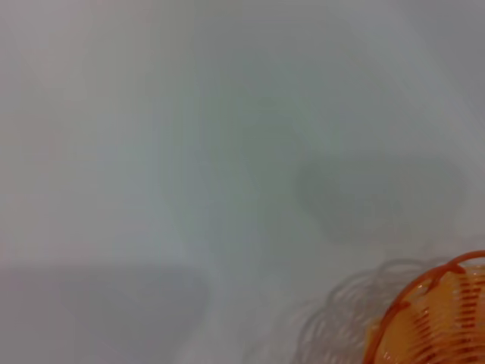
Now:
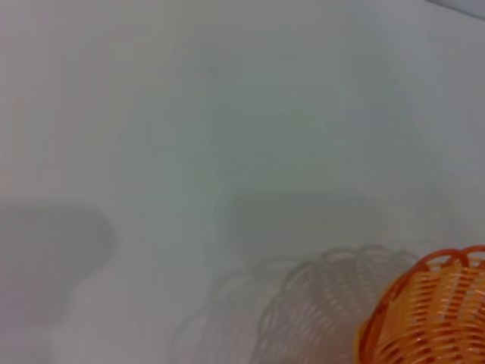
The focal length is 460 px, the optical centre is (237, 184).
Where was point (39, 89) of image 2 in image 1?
[211, 148]
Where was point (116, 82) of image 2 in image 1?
[261, 120]
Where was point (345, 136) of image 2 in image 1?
[461, 91]
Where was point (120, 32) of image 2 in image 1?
[245, 76]
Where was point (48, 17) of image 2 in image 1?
[190, 87]
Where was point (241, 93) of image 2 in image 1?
[358, 88]
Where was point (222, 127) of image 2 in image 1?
[356, 125]
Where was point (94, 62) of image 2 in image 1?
[238, 110]
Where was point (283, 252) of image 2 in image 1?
[452, 215]
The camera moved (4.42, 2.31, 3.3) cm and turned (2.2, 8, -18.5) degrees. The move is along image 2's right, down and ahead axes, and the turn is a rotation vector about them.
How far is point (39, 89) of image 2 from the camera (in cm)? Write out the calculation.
Same point in image 1: (211, 148)
Lens distortion: small
Without the rotation = (211, 148) rotated by (-2.2, -8, 18.5) degrees = (157, 148)
Disparity in x = 157 - 39 = 118 px
Pixels from centre = 157 - 237 = -80 px
Depth = (focal length × move right - pixels from centre × move ahead) / disparity = (460 × 4.42 - (-80) × 3.3) / 118 = (2033.2 - (-264)) / 118 = 2297.2 / 118 = 19.5 cm
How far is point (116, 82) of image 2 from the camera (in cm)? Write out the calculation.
Same point in image 1: (261, 120)
Lens distortion: small
Without the rotation = (261, 120) rotated by (-2.2, -8, 18.5) degrees = (214, 138)
Disparity in x = 214 - 116 = 98 px
Pixels from centre = 214 - 237 = -23 px
Depth = (focal length × move right - pixels from centre × move ahead) / disparity = (460 × 4.42 - (-23) × 3.3) / 98 = (2033.2 - (-75.9)) / 98 = 2109.1 / 98 = 21.5 cm
